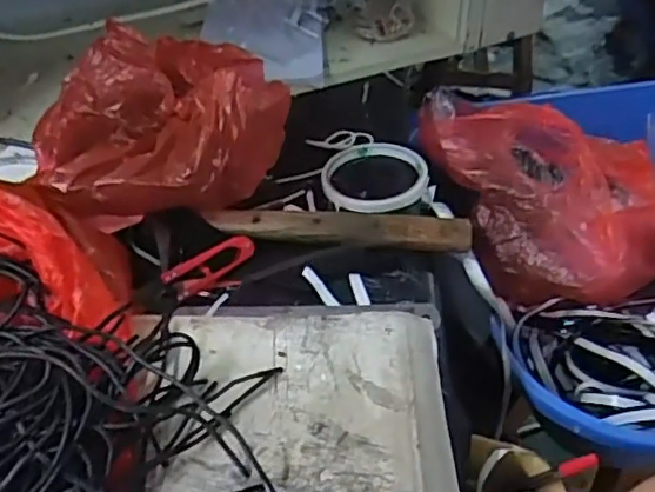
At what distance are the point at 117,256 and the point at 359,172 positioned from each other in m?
0.221

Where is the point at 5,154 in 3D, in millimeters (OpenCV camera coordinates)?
(-269, -76, 590)

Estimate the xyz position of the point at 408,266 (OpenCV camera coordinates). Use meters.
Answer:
(0.058, 0.015, 0.489)

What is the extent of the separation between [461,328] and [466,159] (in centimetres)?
26.4

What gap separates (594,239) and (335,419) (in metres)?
0.381

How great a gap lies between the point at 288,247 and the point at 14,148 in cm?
26.6

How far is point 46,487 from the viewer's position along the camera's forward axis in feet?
0.999

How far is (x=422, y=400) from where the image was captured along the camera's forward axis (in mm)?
378

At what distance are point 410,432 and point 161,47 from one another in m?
0.390

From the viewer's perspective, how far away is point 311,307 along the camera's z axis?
46.1 centimetres

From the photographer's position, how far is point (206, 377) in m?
0.391

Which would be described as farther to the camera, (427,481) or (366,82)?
(366,82)

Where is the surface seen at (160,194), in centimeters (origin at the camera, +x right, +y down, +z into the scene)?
(-11.2, -3.4, 46.8)

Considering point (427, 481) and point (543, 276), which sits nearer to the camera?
point (427, 481)

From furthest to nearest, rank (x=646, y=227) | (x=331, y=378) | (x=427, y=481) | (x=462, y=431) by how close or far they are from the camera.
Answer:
(x=646, y=227), (x=462, y=431), (x=331, y=378), (x=427, y=481)

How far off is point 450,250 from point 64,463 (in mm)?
292

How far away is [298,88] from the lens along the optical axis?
2.212ft

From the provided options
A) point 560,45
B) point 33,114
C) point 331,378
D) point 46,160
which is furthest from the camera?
point 560,45

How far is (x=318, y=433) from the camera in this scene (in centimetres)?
35.9

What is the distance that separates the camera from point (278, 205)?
1.816 feet

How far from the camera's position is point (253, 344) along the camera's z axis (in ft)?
1.345

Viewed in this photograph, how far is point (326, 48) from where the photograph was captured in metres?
0.721
